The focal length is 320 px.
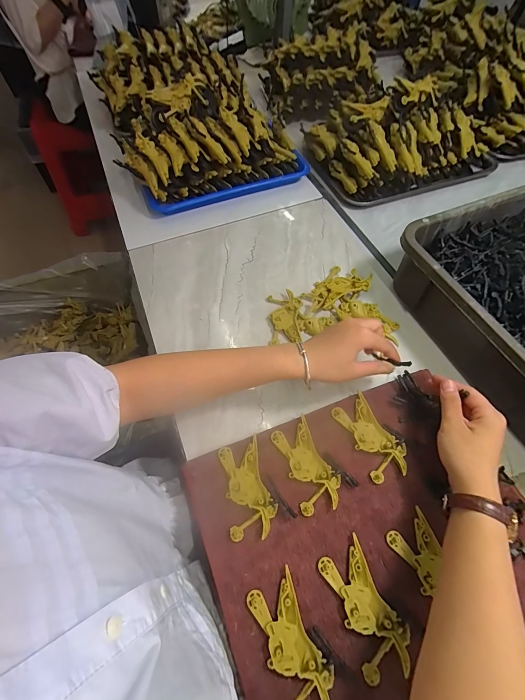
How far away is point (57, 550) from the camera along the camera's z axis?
18.9 centimetres

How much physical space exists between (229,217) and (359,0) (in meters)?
0.784

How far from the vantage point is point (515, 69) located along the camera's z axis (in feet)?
2.072

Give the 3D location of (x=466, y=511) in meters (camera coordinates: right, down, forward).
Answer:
(0.179, 0.143, 0.285)

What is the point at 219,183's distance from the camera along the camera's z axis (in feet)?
1.971

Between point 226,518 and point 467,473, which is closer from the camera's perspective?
point 467,473

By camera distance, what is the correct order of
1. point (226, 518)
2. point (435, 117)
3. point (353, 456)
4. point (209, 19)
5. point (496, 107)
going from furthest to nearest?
1. point (209, 19)
2. point (496, 107)
3. point (435, 117)
4. point (353, 456)
5. point (226, 518)

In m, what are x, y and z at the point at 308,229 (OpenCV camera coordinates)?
(0.085, -0.224, 0.595)

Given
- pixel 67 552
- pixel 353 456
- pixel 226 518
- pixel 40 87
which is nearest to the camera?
pixel 67 552

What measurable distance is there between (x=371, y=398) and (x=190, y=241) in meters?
0.413

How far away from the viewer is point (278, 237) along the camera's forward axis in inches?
23.00

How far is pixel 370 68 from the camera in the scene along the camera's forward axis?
2.451ft

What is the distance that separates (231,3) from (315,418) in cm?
132.1

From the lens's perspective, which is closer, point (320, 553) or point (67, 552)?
point (67, 552)

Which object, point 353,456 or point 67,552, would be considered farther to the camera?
point 353,456

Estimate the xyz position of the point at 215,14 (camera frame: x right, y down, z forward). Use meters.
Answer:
(-0.162, -1.132, 1.068)

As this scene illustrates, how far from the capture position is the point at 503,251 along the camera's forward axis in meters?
0.456

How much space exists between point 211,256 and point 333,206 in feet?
0.875

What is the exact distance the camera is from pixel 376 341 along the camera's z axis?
14.06 inches

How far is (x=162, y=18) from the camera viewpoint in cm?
99.4

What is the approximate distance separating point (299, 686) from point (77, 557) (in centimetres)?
23.5

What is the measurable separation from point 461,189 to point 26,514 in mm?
812

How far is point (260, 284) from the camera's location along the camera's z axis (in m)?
0.523
